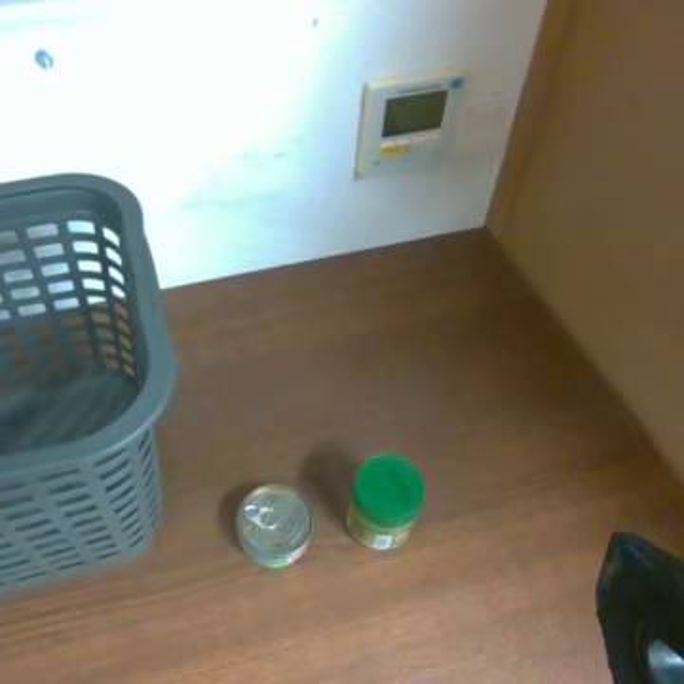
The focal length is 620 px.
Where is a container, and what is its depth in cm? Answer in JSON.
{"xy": [388, 491], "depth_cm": 57.2}
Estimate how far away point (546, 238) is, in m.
0.821
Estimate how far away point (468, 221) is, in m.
0.927
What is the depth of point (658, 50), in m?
0.590
